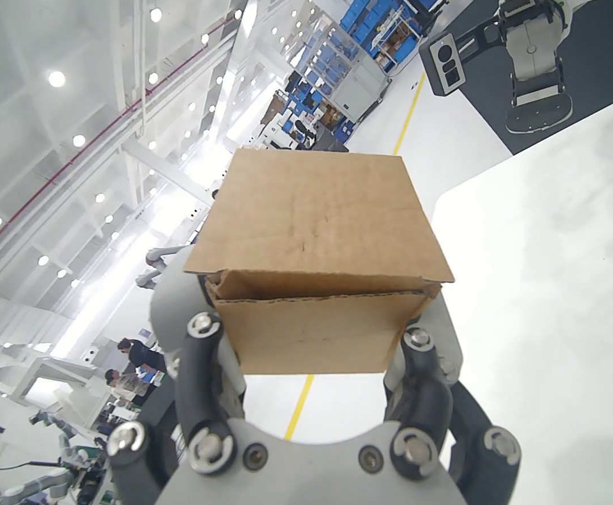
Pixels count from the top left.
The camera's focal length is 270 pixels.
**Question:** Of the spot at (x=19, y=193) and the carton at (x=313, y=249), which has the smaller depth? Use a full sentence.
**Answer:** Between the spot at (x=19, y=193) and the carton at (x=313, y=249), the one more in the foreground is the carton at (x=313, y=249).

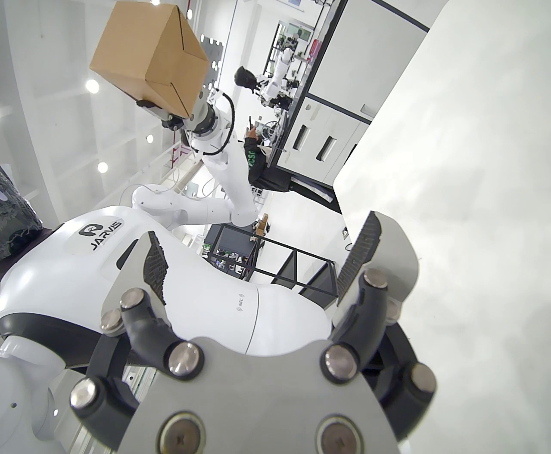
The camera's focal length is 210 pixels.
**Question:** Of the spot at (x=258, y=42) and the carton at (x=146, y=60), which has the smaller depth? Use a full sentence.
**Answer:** Between the spot at (x=258, y=42) and the carton at (x=146, y=60), the one more in the foreground is the carton at (x=146, y=60).

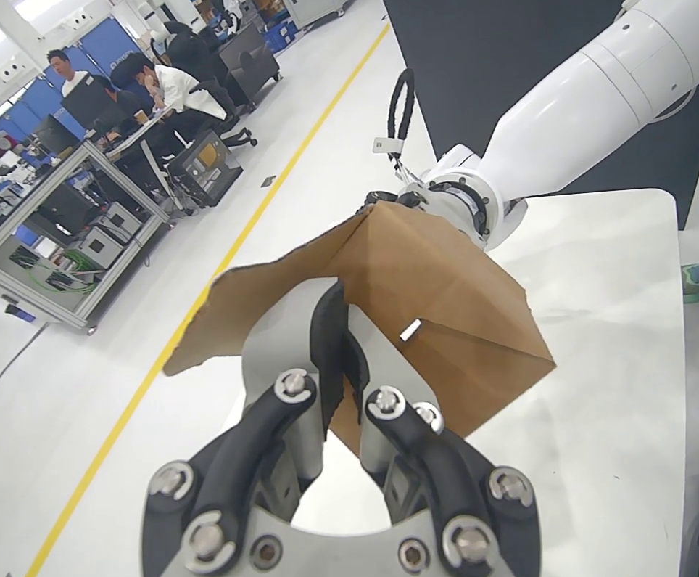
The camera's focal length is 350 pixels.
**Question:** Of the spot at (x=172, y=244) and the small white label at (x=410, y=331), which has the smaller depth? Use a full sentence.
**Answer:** Between the spot at (x=172, y=244) and the small white label at (x=410, y=331), the one more in the foreground is the small white label at (x=410, y=331).

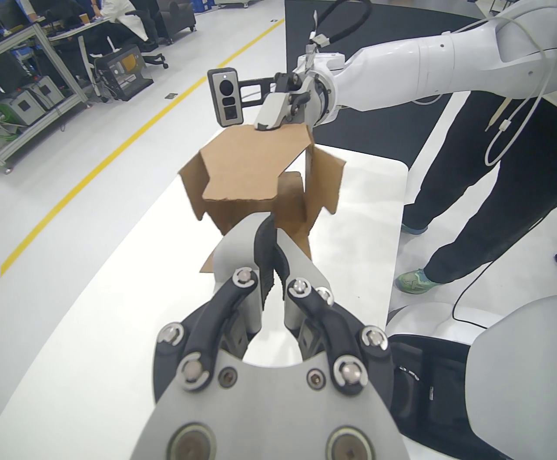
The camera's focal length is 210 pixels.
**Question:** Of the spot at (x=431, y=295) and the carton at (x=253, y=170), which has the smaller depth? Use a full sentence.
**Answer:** Between the spot at (x=431, y=295) and the carton at (x=253, y=170), the one more in the foreground is the carton at (x=253, y=170).

